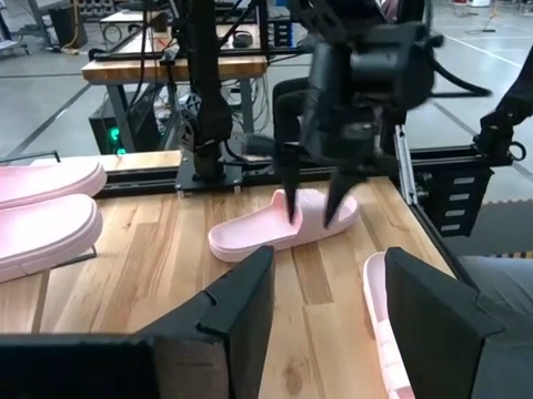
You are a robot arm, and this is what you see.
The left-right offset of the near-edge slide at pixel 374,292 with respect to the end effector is 8.4 centimeters to the right.
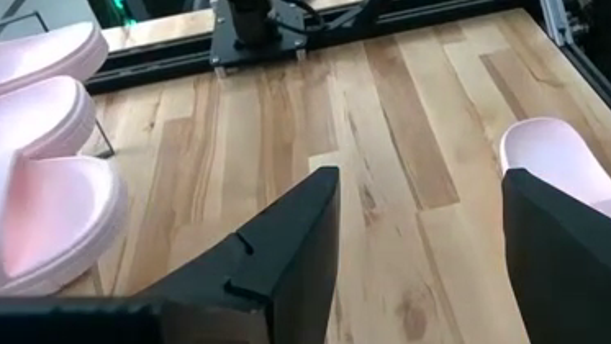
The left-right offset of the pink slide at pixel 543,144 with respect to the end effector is 13.8 centimeters to the right.
